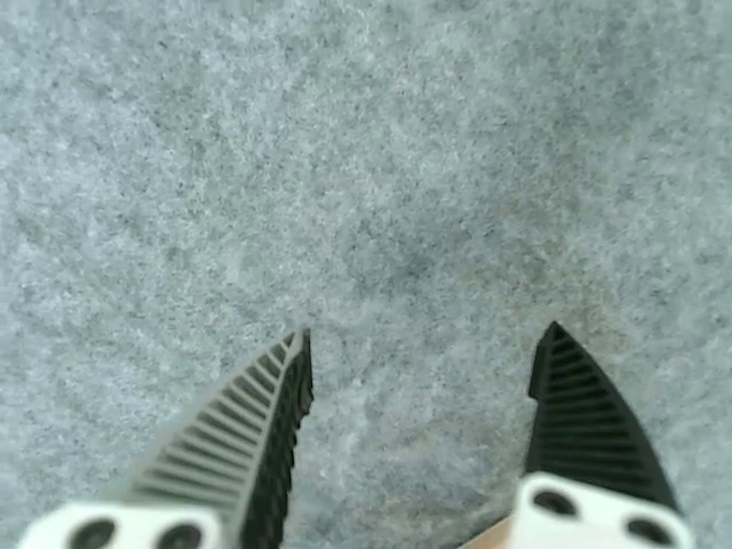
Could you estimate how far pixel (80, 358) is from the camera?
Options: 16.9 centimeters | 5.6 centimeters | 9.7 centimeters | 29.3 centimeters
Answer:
16.9 centimeters
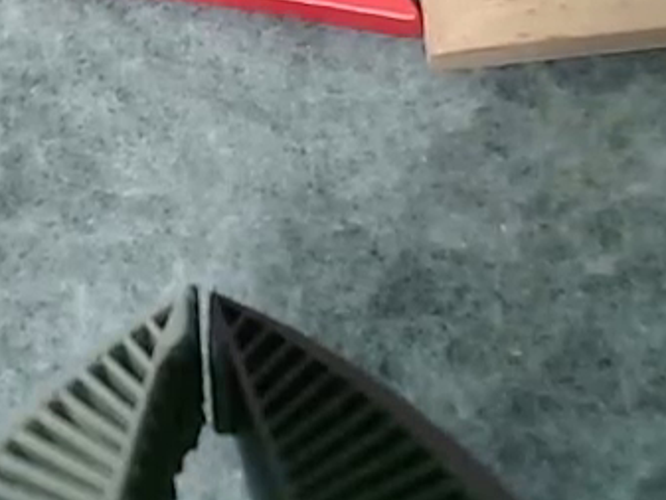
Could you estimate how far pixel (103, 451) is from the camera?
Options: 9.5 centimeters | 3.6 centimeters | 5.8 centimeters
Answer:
9.5 centimeters
